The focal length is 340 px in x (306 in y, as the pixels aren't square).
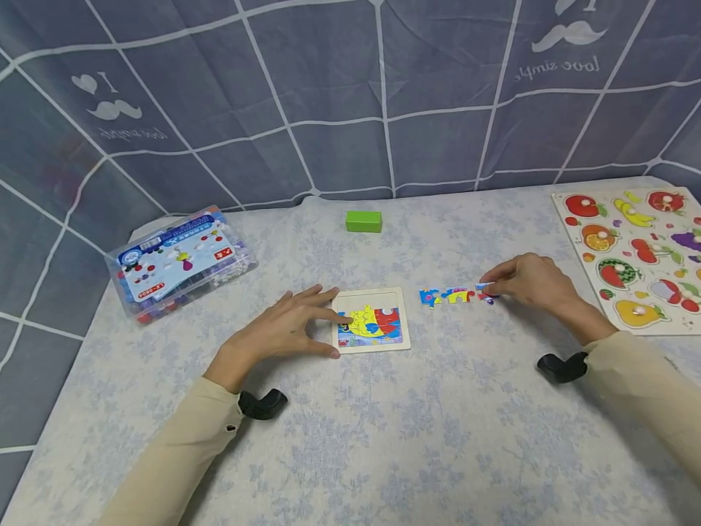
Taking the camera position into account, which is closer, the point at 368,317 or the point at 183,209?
the point at 368,317

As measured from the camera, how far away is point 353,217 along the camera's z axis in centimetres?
60.5

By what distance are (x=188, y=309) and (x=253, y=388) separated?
189 mm

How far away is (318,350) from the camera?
460 mm

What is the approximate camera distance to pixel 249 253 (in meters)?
0.581

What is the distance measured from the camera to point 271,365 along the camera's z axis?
480 mm

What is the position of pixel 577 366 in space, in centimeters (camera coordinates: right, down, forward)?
(25.0, 12.7, 37.7)

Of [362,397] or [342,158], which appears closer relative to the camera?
[362,397]

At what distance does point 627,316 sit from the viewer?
462mm

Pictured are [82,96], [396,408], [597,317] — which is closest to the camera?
[597,317]

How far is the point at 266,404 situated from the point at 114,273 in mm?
368

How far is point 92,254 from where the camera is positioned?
1.825 ft

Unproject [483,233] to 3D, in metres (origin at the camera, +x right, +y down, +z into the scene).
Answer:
(0.226, -0.057, 0.585)

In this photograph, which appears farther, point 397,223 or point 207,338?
point 397,223

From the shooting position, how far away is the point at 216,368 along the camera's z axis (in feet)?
1.312

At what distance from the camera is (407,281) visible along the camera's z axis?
0.542 meters

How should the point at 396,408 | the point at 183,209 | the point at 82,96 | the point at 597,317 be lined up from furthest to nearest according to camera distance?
the point at 183,209 → the point at 82,96 → the point at 396,408 → the point at 597,317

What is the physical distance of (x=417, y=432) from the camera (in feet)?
1.361

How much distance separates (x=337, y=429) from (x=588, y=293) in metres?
0.407

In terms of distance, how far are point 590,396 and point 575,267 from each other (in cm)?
21.0

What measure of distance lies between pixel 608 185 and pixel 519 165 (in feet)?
0.535

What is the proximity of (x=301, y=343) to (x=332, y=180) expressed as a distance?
0.356 meters

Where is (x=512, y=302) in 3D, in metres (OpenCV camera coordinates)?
(0.236, 0.065, 0.501)
